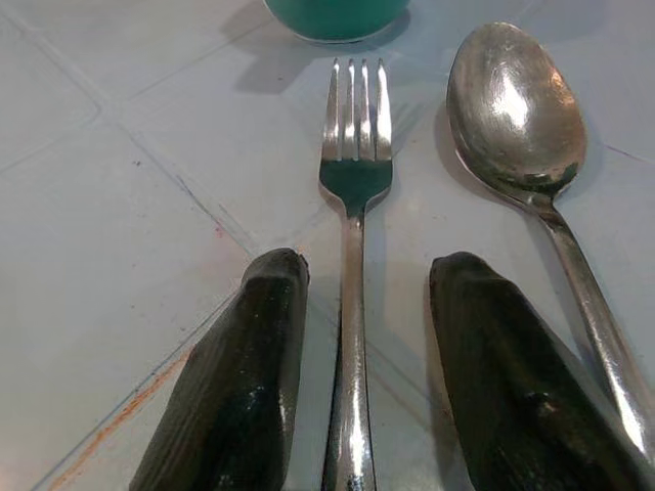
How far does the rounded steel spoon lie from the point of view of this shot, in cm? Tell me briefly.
Close to 12.3 centimetres.
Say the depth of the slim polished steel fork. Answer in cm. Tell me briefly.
11.5 centimetres from the camera.
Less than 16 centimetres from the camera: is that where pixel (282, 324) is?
Yes
